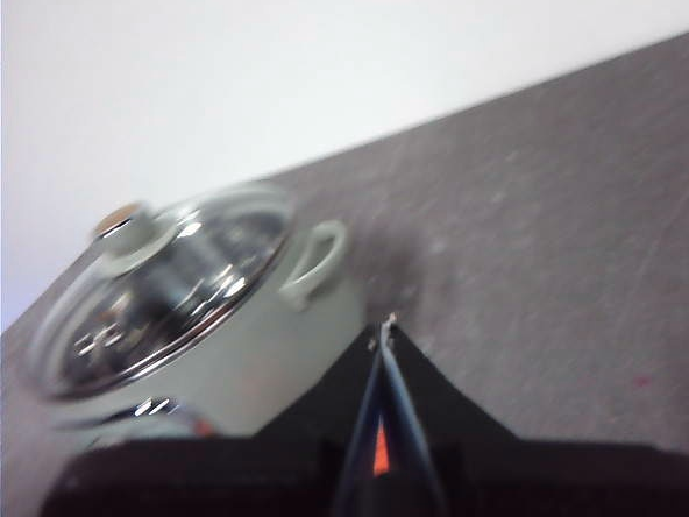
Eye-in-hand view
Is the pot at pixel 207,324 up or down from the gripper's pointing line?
down
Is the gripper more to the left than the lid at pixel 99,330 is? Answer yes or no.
no
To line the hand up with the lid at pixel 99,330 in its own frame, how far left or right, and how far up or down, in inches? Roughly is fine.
10 in left / 7 in down
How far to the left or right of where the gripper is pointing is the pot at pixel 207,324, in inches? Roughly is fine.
4 in left
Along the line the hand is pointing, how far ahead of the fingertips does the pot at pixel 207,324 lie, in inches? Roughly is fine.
7 in
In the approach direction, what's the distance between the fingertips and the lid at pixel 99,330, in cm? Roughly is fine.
29 cm
